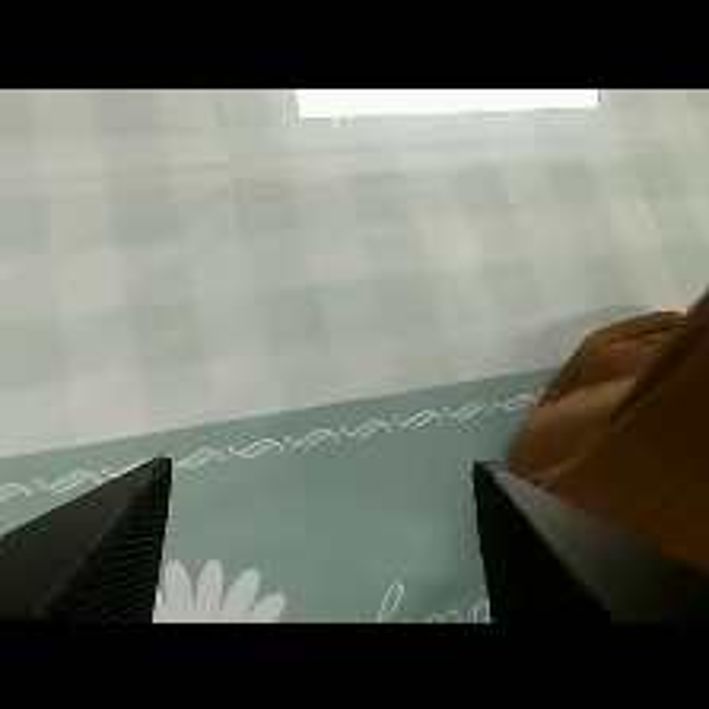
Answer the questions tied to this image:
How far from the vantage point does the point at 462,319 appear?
505 millimetres

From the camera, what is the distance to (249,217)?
1.593 ft

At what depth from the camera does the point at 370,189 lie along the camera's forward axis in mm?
518

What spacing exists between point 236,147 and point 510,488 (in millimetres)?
431

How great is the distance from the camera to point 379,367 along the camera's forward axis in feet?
1.564

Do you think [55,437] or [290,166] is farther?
[290,166]

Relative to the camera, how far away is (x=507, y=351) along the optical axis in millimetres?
507

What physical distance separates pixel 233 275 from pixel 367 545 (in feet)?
0.594

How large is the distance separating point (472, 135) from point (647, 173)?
145 millimetres

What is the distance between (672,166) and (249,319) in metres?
0.364

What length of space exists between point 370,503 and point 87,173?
0.264m

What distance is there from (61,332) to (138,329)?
4.2cm

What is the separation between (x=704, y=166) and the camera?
24.20 inches

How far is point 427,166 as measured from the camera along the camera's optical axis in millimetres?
538

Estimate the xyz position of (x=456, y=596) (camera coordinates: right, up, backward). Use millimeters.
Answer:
(59, -140, -441)

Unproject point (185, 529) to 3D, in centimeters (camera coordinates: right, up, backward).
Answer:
(-9.2, -9.5, -41.1)

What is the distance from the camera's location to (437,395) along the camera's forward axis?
481mm

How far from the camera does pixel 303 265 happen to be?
48.5cm

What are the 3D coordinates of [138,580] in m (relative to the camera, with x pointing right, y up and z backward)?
(-0.030, -0.031, -0.105)

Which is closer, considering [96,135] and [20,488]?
[20,488]

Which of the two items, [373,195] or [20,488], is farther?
[373,195]
